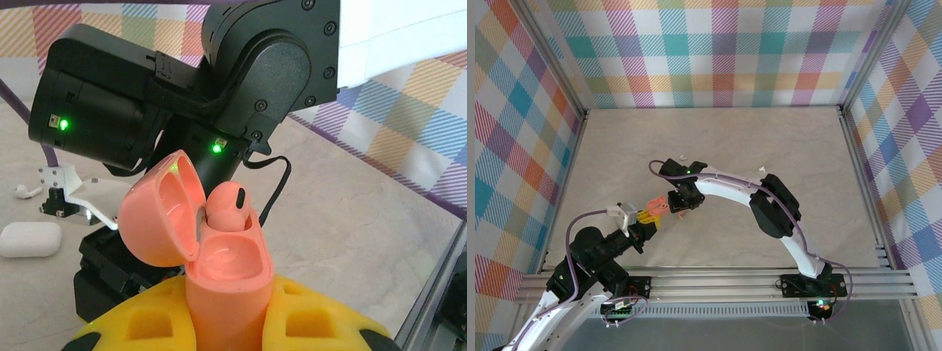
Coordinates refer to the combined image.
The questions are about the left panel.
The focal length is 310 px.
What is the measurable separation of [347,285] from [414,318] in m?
0.09

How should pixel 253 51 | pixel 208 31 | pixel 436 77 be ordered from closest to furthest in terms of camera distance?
pixel 253 51 → pixel 208 31 → pixel 436 77

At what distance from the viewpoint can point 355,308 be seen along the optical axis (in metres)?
0.39

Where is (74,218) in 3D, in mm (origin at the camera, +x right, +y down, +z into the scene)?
(-127, 34, 241)

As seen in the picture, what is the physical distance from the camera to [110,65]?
154 millimetres

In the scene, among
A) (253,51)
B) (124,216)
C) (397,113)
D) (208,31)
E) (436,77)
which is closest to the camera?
(124,216)

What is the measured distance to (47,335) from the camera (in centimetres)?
27.1

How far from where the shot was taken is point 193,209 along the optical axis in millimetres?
91

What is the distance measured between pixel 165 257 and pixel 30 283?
320mm

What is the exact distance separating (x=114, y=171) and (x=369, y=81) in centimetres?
75.5

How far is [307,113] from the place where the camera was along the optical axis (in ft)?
3.04

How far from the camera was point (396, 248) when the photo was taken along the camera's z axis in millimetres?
512

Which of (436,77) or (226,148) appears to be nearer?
(226,148)

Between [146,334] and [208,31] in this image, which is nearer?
[146,334]

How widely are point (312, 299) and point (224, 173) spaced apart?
133 millimetres

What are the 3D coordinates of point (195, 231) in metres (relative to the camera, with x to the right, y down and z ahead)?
(-0.010, 0.015, 0.080)

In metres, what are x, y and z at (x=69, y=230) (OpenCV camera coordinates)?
(-0.203, 0.067, 0.372)

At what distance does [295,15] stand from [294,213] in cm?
40.6

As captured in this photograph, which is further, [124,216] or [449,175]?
[449,175]

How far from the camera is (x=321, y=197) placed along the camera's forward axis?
0.58 metres

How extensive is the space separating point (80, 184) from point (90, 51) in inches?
5.07

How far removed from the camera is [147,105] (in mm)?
168

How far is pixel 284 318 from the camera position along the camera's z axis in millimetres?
64
